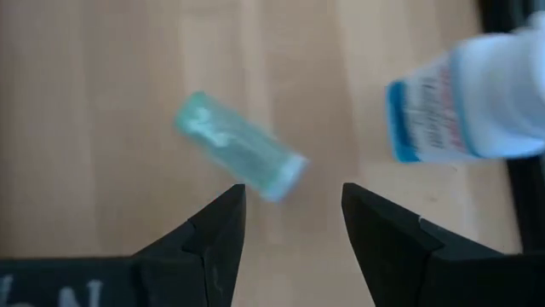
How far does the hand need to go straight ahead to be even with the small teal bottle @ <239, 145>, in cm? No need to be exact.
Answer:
4 cm
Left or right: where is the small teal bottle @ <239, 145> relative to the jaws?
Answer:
left
